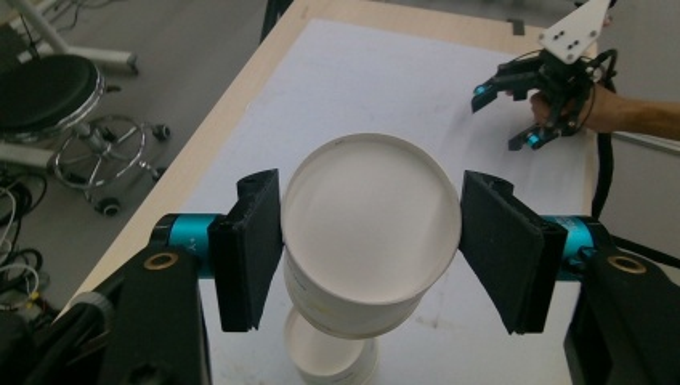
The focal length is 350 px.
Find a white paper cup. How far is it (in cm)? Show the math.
Pixel: (371, 209)
Edge pixels: (284, 235), (459, 235)
Span in pixels = 459 - 284 = 175 px
Real span ≈ 4.7 cm
Distance from the camera = focal length · real span / span in pixels = 350 · 4.7 / 175 = 9.4 cm
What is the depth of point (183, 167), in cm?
52.8
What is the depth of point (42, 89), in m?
0.955
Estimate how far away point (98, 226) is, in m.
1.246
